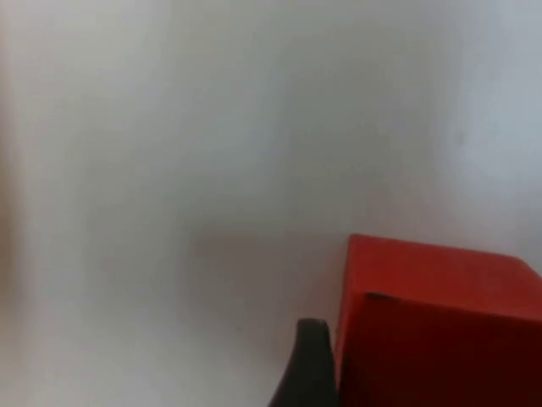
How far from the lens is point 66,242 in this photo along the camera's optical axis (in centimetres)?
17.2

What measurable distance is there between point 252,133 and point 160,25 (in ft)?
0.140

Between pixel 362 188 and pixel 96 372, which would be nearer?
pixel 362 188

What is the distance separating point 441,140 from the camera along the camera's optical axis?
0.492 feet

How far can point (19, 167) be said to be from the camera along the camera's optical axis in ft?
0.556

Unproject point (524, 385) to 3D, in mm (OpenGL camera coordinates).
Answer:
(54, -36, -111)

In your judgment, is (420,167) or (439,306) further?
(420,167)

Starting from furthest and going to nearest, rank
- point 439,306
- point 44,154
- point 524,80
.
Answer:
1. point 44,154
2. point 524,80
3. point 439,306

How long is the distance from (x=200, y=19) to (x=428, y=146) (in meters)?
0.077

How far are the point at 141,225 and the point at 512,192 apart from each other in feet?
0.370

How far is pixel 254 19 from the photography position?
6.00 inches

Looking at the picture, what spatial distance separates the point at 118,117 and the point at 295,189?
0.060 m

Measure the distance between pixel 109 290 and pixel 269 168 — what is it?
0.222 ft

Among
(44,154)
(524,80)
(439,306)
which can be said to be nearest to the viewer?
(439,306)

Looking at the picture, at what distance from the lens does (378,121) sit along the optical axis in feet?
0.497

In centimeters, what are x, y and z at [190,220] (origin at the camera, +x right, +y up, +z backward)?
(-2.5, -0.1, -16.4)

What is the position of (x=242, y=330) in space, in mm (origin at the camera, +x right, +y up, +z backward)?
(-9, -36, -168)

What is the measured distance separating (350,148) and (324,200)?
17 millimetres

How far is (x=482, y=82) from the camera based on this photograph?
14.6 centimetres

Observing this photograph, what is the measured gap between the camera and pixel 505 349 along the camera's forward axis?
11.0cm

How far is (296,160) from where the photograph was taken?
157mm

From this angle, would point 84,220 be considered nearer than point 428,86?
No

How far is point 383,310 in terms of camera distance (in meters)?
0.112
